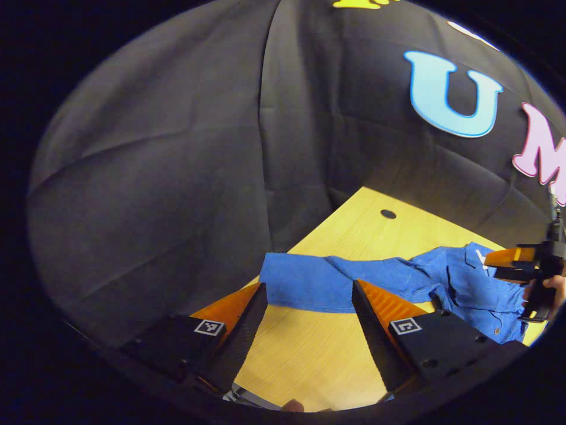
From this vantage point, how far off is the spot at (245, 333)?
0.087 m
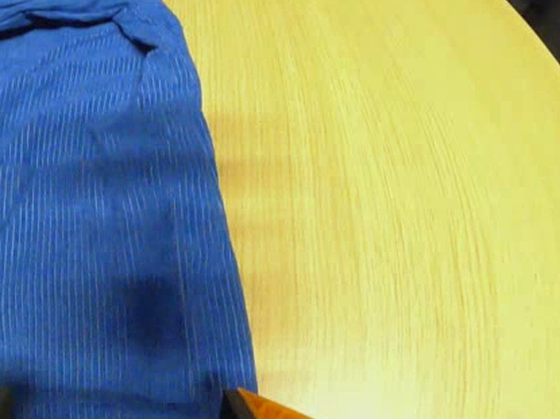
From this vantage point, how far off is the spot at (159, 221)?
0.199 m
